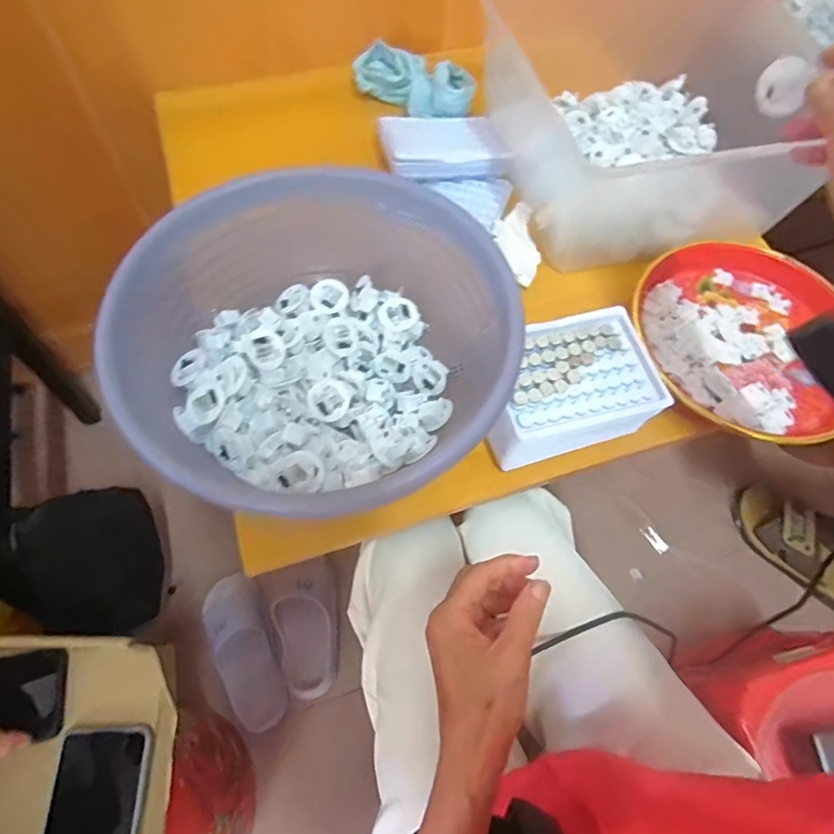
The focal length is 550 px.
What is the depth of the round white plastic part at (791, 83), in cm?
35.8
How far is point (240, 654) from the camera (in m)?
0.791
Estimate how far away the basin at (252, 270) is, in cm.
43.4
